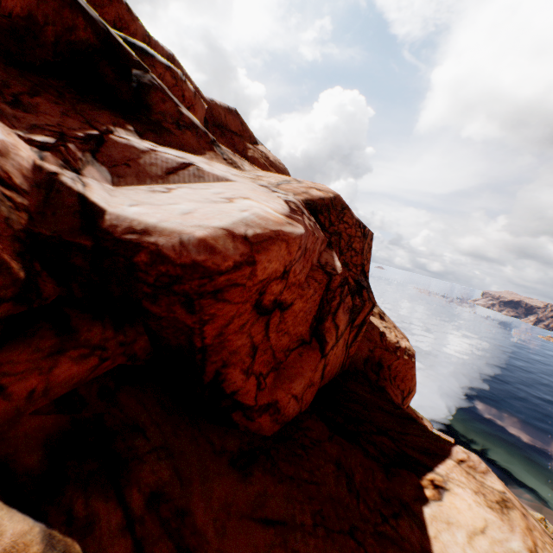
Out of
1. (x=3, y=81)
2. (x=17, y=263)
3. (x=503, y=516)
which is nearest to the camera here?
(x=17, y=263)

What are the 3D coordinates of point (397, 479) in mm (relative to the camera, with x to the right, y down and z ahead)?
(3284, 5482, 7480)

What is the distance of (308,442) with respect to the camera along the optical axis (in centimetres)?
774

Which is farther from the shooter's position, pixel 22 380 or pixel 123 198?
pixel 123 198

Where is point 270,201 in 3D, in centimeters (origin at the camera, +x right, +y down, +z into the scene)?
(-17, -223, 826)

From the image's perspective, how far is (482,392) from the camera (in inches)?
2116

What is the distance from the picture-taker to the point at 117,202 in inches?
259

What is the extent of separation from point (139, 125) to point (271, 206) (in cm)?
678

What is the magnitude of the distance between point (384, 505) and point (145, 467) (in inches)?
224

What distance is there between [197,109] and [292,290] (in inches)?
612

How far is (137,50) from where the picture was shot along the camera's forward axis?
13.4 meters

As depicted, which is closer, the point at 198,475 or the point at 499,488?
the point at 198,475

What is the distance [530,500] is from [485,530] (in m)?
36.5

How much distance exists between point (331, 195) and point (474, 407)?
53.2 meters

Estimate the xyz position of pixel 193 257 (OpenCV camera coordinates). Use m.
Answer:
(-1.53, -0.35, 5.14)

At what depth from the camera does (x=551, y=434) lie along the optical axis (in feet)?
145

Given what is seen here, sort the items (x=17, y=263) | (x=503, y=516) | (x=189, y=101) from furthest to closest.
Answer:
(x=189, y=101) → (x=503, y=516) → (x=17, y=263)

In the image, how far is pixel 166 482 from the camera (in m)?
5.09

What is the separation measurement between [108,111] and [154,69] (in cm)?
660

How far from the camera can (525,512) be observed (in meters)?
7.57

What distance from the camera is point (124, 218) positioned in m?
5.93

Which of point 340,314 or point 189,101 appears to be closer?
point 340,314

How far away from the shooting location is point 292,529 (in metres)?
5.52
